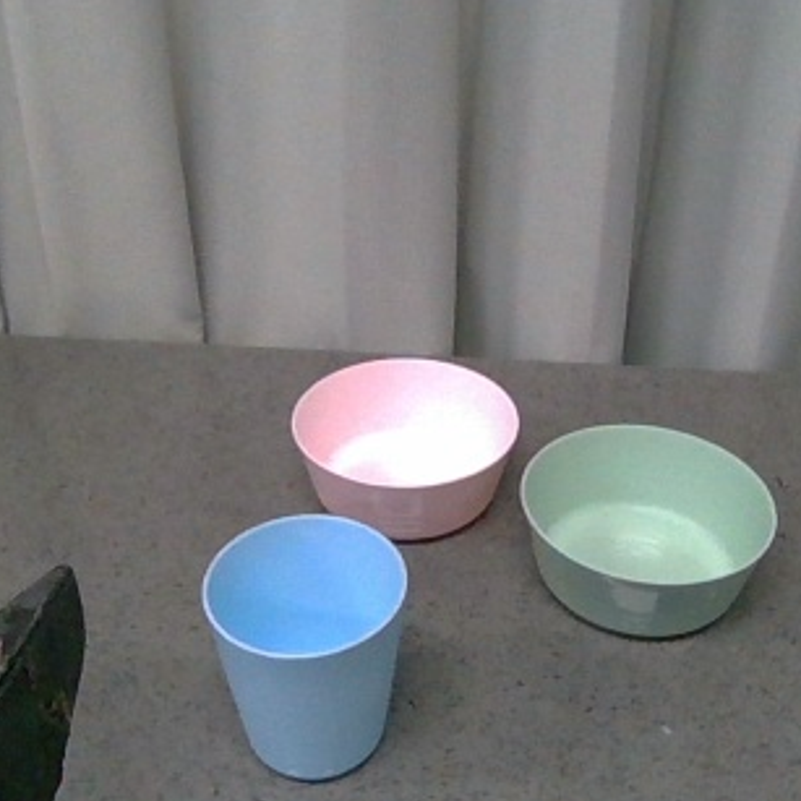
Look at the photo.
Q1. Please check if the cup at column 306, row 590's width goes beyond 8.8 cm. Answer yes or no.
A1. No.

